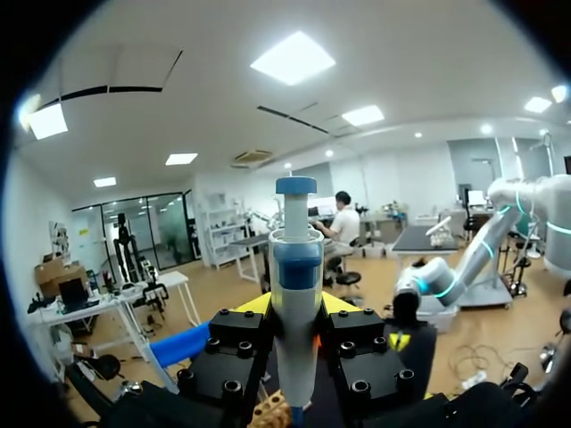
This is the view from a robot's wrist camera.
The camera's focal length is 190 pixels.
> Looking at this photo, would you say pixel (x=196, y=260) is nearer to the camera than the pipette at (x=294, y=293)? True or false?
false
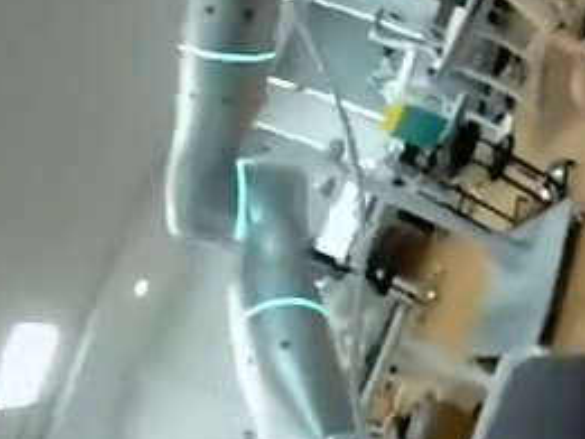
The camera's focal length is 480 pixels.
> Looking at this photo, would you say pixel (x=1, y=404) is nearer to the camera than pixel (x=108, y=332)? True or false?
true
